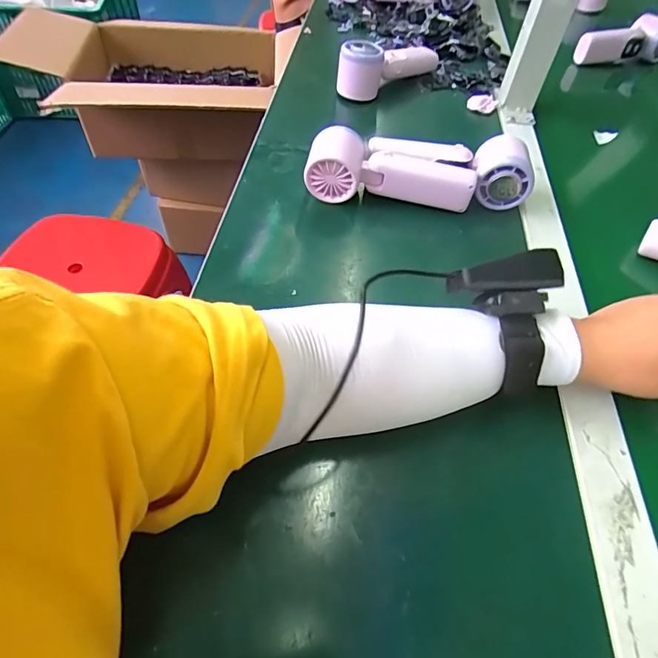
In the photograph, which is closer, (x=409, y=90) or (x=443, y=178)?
(x=443, y=178)

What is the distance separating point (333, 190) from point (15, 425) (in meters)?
0.37

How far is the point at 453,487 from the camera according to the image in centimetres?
29.9

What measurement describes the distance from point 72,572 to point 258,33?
1328 millimetres

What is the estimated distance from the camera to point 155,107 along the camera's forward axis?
2.908 feet

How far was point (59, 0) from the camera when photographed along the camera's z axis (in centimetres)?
170.4

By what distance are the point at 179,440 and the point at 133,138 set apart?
1.02m

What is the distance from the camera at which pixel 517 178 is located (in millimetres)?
440

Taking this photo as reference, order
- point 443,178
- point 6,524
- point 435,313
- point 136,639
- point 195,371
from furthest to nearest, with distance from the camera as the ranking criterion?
point 443,178
point 435,313
point 136,639
point 195,371
point 6,524

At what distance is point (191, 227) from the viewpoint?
1.42 metres

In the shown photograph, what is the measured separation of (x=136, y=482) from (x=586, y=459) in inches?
11.23

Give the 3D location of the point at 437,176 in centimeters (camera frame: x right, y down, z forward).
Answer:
(10.4, -14.6, 43.2)

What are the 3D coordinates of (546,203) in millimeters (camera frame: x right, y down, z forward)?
(233, -134, 483)

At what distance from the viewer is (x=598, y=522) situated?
11.21 inches

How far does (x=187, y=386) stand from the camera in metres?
0.20

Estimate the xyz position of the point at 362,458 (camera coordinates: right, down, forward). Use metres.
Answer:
(0.022, 0.085, 0.296)

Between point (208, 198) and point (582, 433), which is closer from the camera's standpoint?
point (582, 433)

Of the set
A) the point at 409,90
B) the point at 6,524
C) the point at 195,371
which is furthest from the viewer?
the point at 409,90

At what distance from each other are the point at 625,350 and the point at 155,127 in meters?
0.99

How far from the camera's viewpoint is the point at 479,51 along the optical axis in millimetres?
682

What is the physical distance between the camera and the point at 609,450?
0.31m

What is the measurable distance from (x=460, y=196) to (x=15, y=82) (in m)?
2.13

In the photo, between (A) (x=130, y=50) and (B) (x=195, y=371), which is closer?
(B) (x=195, y=371)
